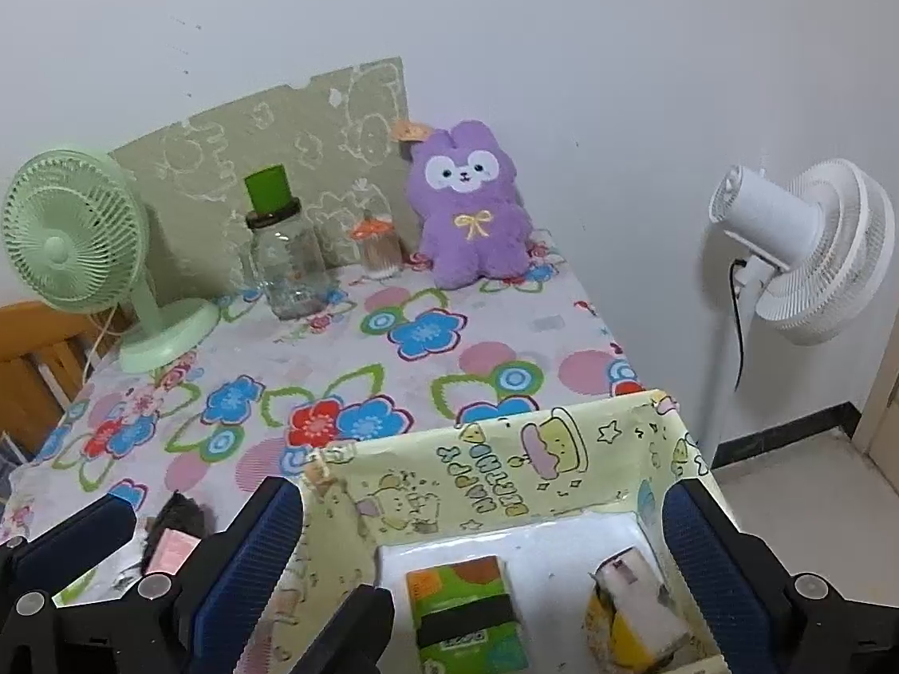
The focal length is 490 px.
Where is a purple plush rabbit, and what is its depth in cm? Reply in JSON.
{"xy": [460, 190], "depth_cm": 56.6}
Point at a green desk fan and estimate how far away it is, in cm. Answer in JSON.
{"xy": [75, 222], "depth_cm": 39.1}
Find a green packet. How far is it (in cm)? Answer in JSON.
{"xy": [469, 643], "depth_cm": 21.3}
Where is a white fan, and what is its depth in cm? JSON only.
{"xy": [819, 236], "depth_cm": 54.8}
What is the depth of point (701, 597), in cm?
8.7
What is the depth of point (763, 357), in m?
0.982
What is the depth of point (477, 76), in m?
0.591
